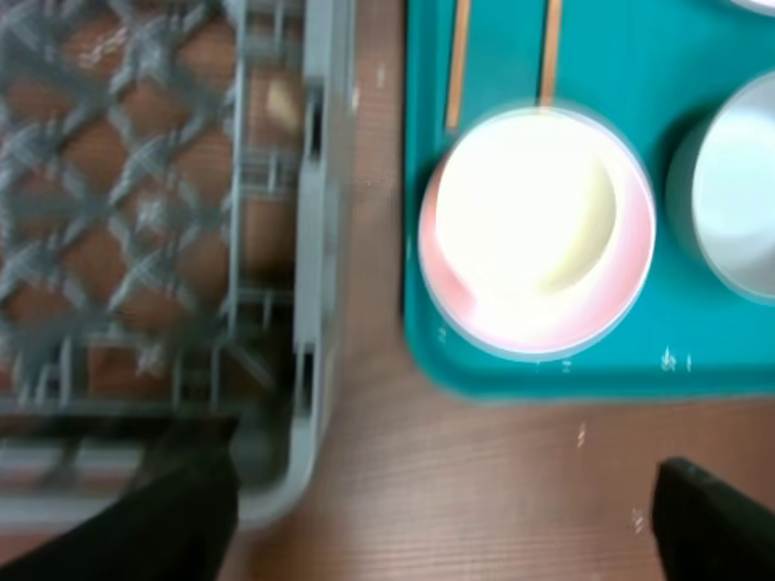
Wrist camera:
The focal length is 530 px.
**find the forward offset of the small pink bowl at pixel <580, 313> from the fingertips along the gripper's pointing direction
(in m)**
around 0.170 m

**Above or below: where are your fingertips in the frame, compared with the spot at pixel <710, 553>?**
above

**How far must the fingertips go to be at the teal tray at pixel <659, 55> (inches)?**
around 11.6 in

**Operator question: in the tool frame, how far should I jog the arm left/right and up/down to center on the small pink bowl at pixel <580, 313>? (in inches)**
2.7 in to the right, 2.3 in down

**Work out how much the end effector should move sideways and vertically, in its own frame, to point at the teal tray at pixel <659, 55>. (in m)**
0.123 m to the right, 0.062 m up

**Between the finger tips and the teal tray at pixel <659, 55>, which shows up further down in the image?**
the finger tips

